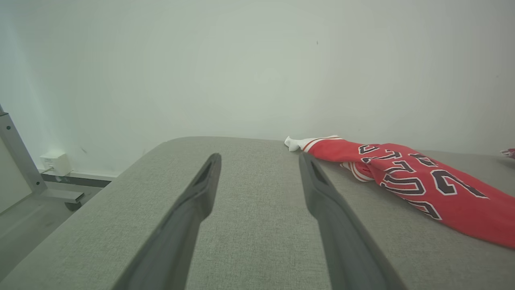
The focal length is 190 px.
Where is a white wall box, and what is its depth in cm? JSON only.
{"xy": [54, 163], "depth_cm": 73.4}
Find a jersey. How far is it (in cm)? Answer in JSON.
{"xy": [462, 205], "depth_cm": 24.4}
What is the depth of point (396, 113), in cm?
61.5
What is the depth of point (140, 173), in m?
0.365
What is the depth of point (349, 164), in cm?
35.7
